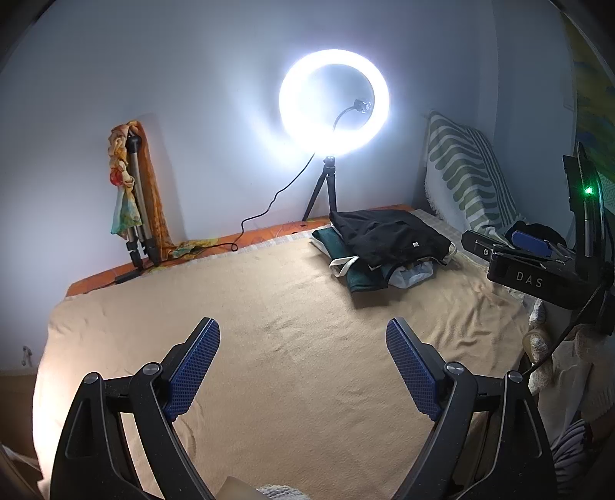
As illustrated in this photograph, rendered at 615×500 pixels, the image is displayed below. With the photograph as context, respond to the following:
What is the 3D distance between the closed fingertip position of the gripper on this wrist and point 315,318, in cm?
24.4

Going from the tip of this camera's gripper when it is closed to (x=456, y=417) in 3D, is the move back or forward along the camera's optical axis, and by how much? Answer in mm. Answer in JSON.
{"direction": "back", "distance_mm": 86}

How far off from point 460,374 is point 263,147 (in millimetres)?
562

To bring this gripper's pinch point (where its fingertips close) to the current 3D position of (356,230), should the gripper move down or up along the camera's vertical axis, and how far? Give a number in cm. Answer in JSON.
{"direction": "up", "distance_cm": 8.4}

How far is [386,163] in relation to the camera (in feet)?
2.36

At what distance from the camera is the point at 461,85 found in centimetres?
67.5

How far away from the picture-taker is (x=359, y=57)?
357mm

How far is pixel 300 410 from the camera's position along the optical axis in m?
0.23

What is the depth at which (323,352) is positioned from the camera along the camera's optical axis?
309mm

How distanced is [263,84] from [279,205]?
0.32 m

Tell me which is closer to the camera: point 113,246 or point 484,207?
point 113,246

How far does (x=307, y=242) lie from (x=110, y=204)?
1.589 feet

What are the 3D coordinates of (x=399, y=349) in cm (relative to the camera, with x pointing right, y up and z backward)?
(4.4, -4.3, -9.4)

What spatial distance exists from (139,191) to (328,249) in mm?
410

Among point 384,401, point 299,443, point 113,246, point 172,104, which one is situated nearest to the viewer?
point 299,443

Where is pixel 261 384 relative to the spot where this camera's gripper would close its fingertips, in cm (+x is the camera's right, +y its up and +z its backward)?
(-5.2, -12.9, -13.2)

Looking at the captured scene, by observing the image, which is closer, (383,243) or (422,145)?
(383,243)

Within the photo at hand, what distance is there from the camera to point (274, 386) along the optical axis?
0.26 m

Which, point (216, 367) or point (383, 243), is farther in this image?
point (383, 243)

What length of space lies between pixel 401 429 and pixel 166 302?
0.42 metres

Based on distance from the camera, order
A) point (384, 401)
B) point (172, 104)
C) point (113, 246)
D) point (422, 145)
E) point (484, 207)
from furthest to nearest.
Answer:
point (422, 145)
point (484, 207)
point (113, 246)
point (172, 104)
point (384, 401)

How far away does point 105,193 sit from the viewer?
14.84 inches

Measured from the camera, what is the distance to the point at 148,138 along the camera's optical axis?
37.7 centimetres

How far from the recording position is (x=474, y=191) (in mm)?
637

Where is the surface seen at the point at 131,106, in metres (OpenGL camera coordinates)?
(-0.359, 0.309, -0.319)

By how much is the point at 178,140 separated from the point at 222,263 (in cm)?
29.2

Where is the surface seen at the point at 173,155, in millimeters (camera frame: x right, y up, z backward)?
(-282, 215, -427)
